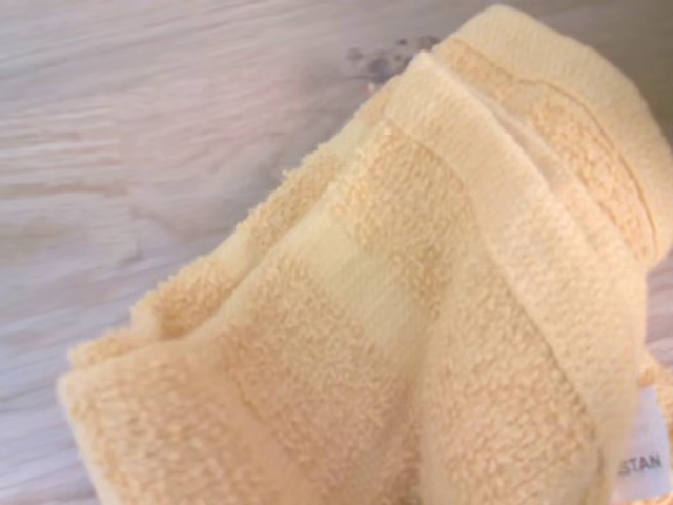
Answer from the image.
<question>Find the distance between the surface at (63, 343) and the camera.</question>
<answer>about 16.1 centimetres</answer>
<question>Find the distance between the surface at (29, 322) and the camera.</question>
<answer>about 16.1 centimetres</answer>
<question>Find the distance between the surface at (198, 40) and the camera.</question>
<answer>about 17.9 centimetres</answer>
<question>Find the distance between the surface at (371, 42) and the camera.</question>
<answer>about 18.3 centimetres</answer>
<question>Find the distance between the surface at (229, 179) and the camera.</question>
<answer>about 17.2 centimetres</answer>
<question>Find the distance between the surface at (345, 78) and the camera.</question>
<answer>about 18.0 centimetres</answer>
